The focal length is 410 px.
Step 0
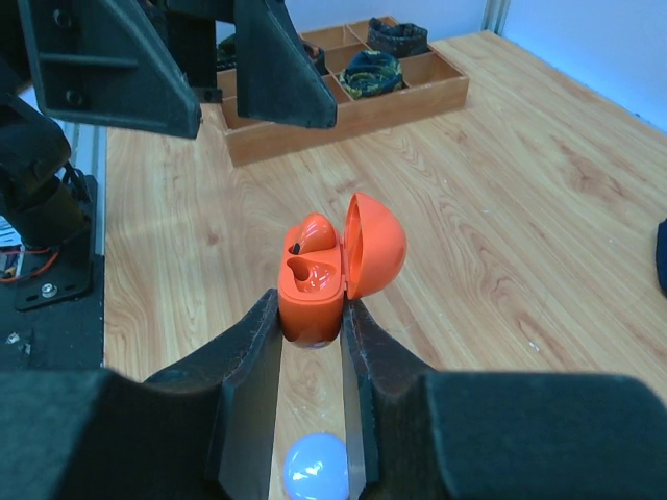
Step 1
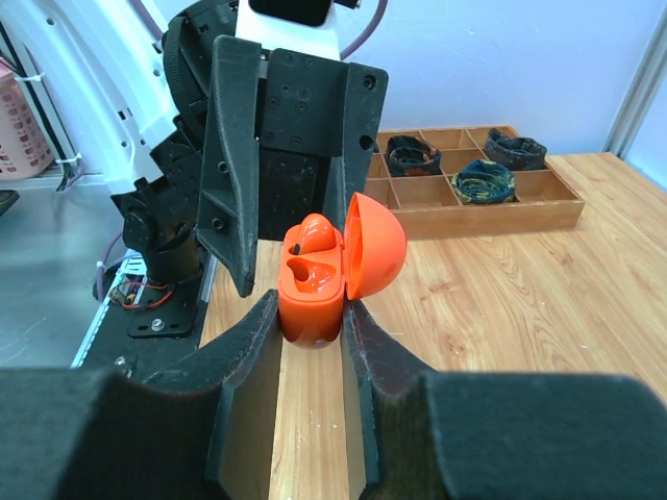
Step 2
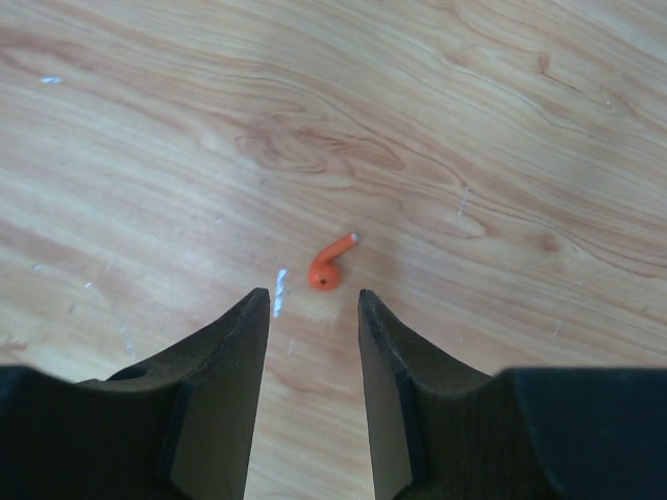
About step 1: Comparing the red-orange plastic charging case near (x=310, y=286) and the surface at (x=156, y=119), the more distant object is the surface at (x=156, y=119).
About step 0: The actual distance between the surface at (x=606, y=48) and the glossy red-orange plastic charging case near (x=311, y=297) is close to 713 mm.
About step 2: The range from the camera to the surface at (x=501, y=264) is 199 mm.
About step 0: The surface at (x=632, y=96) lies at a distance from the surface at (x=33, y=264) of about 806 mm.
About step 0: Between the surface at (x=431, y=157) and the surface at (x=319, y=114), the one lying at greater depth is the surface at (x=431, y=157).
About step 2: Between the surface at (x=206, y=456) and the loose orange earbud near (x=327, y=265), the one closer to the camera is the surface at (x=206, y=456).
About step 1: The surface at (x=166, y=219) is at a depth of 416 mm.
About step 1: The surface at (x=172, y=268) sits 473 mm from the camera.
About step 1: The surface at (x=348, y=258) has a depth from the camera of 127 mm.
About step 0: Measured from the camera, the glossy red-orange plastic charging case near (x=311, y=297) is 116 mm away.
